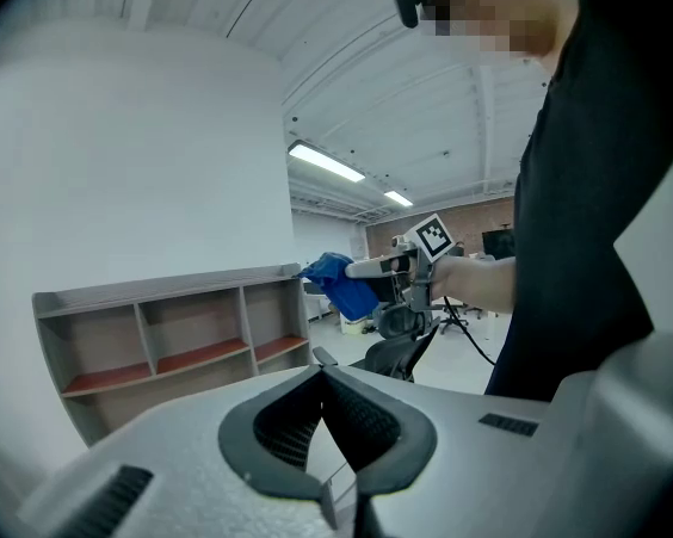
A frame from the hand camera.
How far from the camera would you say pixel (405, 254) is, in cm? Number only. 30.1
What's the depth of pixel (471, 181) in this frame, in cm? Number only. 356.6
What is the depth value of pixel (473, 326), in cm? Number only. 264.9
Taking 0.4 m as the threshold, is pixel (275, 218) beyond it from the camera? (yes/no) Yes.
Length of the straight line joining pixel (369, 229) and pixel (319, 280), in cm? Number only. 515.2
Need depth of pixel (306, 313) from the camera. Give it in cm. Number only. 72.9
